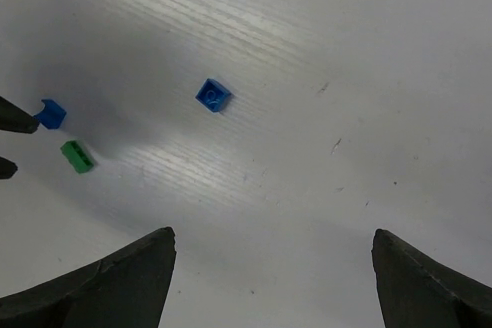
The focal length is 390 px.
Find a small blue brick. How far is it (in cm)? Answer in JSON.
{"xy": [214, 95], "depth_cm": 25.6}
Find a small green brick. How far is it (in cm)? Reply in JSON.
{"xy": [72, 150], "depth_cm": 28.8}
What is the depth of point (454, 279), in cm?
9.5
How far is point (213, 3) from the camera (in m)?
0.25
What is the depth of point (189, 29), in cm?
25.7
